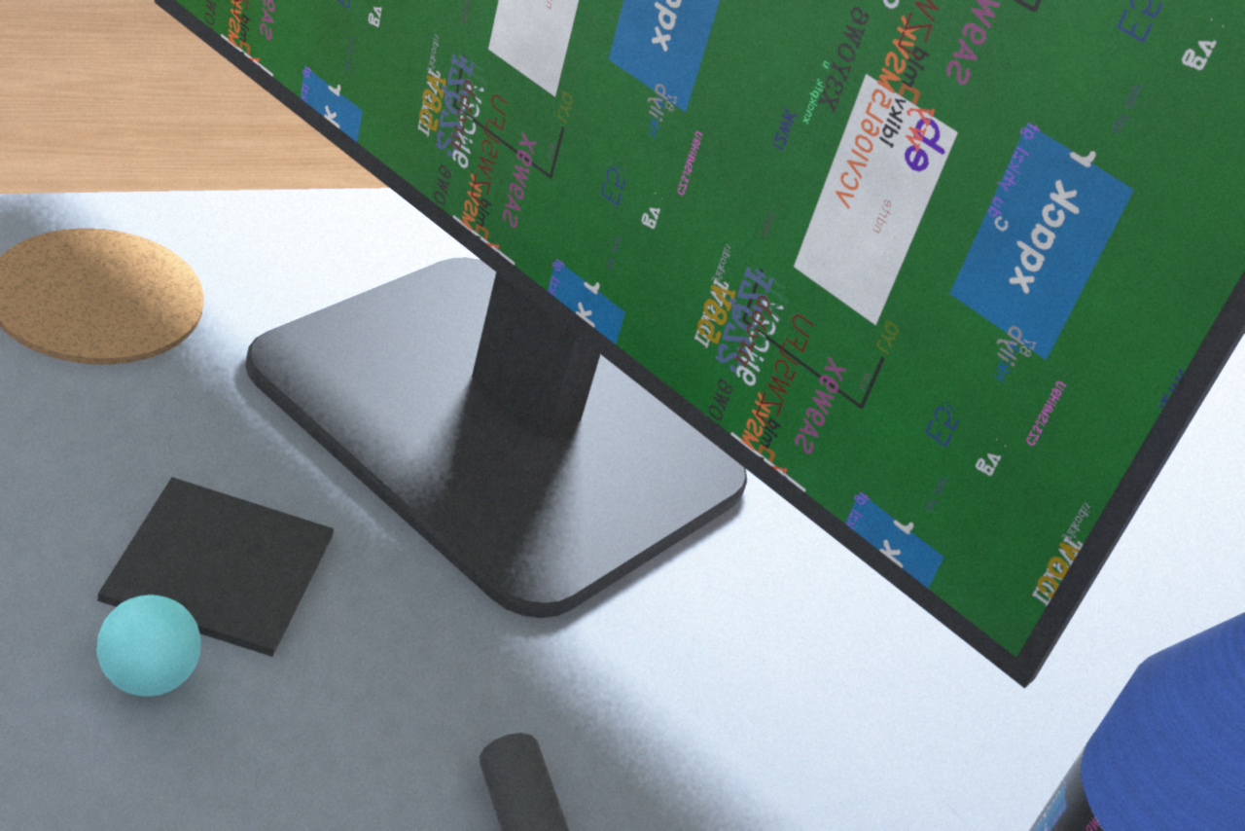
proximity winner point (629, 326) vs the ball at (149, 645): The ball at (149, 645).
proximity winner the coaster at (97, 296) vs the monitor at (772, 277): The monitor.
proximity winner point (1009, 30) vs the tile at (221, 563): Point (1009, 30).
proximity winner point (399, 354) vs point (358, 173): Point (399, 354).
